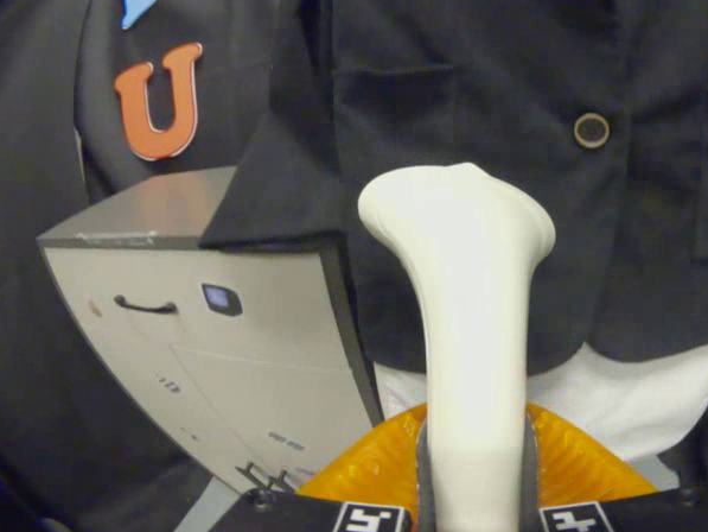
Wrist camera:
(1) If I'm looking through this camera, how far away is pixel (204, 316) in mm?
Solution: Estimated at 377 mm.
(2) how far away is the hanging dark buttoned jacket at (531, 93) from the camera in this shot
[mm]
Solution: About 189 mm from the camera.
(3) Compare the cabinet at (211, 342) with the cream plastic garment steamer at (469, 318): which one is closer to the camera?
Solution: The cream plastic garment steamer is the nearer one.
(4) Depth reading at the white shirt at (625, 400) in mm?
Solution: It's roughly 243 mm from the lens.
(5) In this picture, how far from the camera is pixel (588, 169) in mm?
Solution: Looks like 193 mm.
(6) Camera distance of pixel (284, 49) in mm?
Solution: It's 280 mm away.
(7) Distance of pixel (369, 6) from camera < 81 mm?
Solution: No.
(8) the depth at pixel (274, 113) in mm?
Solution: About 330 mm from the camera.
